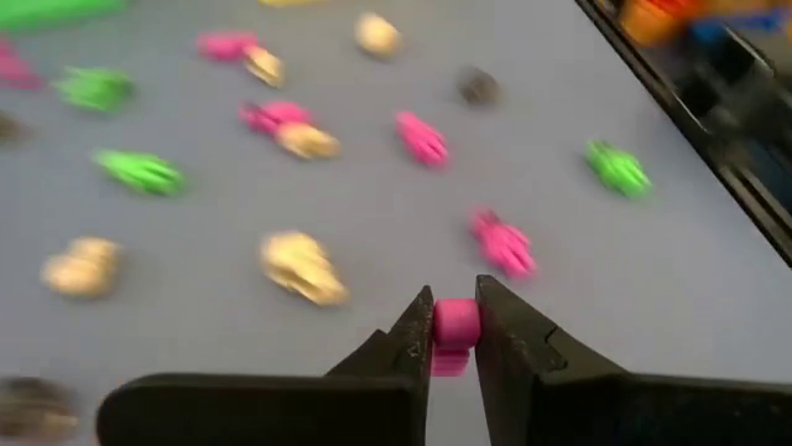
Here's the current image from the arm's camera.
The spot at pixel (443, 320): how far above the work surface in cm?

6.9 cm

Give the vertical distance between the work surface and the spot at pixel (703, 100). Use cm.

2.3 cm

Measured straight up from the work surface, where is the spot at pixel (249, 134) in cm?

0.0 cm

